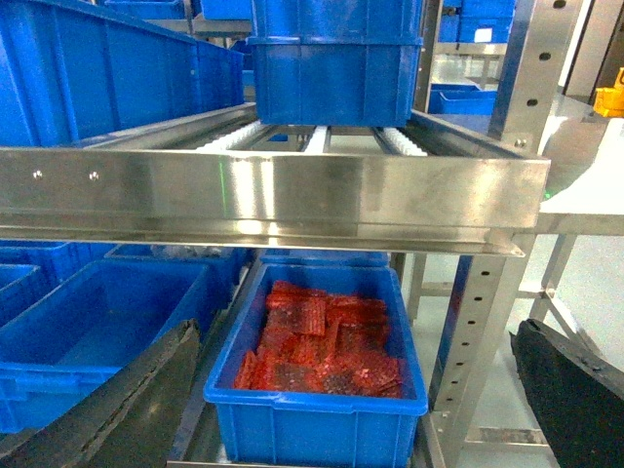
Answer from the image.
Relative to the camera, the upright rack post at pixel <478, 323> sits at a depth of 63.2 centimetres.
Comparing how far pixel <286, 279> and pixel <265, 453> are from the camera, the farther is pixel <286, 279>.
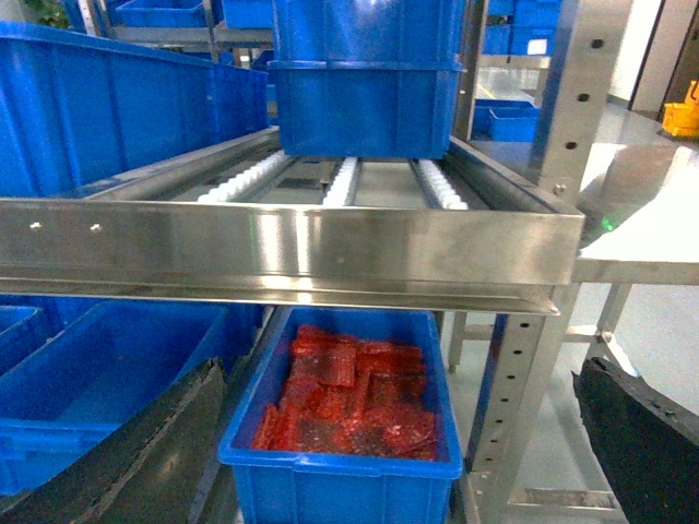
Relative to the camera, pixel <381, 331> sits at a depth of 104.8 centimetres.
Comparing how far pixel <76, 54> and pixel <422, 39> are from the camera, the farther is pixel <422, 39>.
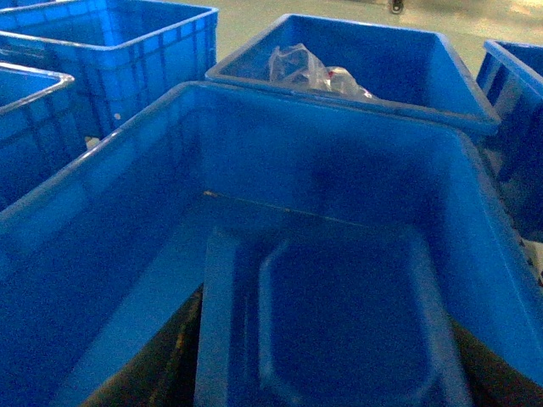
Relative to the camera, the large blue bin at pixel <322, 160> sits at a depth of 41.8 centimetres.
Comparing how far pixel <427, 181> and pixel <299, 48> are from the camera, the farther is pixel <299, 48>.
